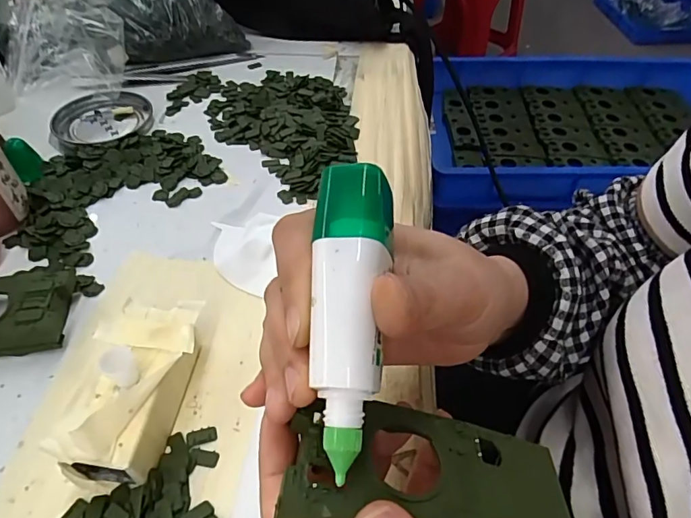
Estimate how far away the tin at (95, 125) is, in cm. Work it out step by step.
Edges: (49, 130), (152, 107)
Physical span ≈ 9.0 cm
Span in the image = √((152 − 49)² + (130 − 107)²) = 106 px
Focal length ≈ 480 px
Distance = focal length × physical span ÷ span in the image = 480 × 9.0 ÷ 106 = 40.8 cm
